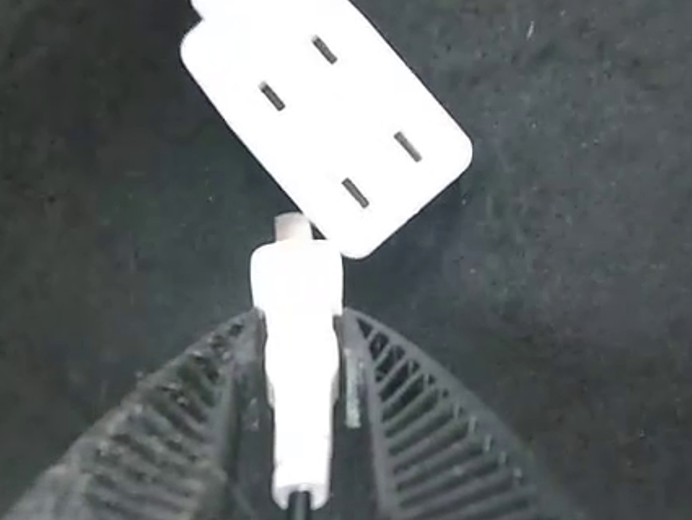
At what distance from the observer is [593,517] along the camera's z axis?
15.4 centimetres

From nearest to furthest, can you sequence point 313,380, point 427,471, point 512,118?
point 427,471
point 313,380
point 512,118

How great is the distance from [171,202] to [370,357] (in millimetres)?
56

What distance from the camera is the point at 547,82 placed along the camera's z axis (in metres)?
0.145

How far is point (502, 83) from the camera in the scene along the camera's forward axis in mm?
145

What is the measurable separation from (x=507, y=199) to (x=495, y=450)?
0.216 feet

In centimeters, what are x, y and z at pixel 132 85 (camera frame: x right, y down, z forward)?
(-4.2, -3.4, 14.5)

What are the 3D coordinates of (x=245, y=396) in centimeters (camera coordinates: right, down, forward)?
(-1.5, 2.0, 11.1)

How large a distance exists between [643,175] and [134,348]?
108mm

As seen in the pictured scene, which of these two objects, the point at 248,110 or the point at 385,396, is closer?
the point at 385,396

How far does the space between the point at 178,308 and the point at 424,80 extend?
67 mm

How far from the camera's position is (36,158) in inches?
5.76

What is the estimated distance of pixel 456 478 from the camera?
90 millimetres

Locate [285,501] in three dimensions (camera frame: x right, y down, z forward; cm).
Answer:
(-0.9, 3.5, 11.0)

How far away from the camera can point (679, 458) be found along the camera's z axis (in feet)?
0.501

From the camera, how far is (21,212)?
0.147m

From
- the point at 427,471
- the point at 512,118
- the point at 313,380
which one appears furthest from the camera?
the point at 512,118

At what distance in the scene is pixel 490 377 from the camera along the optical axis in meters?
0.151

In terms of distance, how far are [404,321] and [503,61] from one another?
0.055 meters

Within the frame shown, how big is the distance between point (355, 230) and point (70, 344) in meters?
0.063

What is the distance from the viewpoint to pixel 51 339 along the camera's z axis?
0.492ft

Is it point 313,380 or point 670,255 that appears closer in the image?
point 313,380

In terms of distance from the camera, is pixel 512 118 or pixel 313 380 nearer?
pixel 313 380
